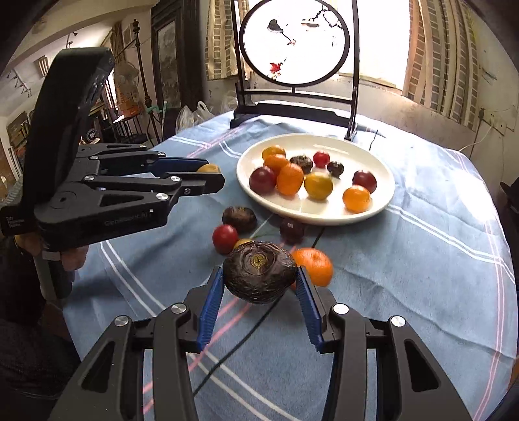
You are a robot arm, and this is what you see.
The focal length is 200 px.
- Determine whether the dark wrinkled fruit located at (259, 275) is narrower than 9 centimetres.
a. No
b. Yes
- b
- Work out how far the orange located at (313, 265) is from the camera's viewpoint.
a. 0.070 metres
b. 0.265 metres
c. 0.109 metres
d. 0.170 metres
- d
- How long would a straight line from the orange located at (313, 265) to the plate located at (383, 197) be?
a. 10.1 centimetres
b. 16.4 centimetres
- b
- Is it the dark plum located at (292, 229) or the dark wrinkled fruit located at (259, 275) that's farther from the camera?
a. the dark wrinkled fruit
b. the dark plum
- b
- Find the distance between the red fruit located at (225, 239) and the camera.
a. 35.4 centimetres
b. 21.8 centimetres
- b
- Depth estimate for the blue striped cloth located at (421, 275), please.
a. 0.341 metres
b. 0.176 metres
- b
